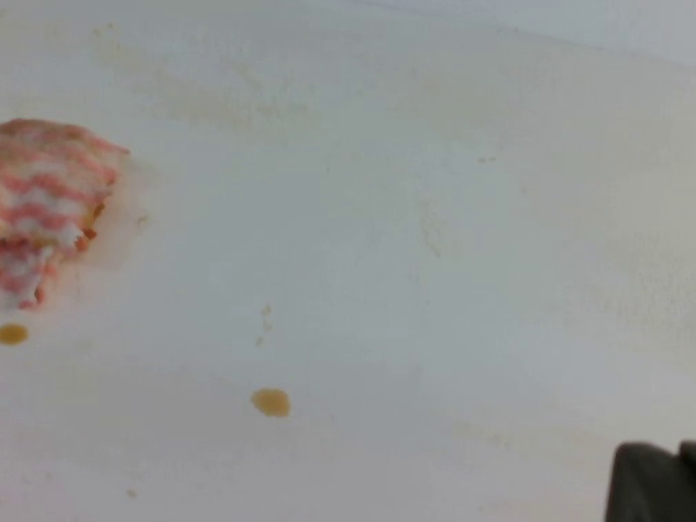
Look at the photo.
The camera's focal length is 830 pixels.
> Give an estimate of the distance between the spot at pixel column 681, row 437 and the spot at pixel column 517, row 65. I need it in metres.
0.273 metres
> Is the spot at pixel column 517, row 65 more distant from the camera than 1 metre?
no
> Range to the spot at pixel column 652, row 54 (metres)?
0.551 metres
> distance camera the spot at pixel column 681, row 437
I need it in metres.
0.315 metres
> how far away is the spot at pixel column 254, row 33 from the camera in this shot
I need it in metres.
0.492 metres
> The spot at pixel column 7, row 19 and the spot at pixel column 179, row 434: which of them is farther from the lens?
the spot at pixel column 7, row 19
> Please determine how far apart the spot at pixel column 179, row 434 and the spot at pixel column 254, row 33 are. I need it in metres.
0.288 metres
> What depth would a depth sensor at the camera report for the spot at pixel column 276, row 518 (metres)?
0.261 metres
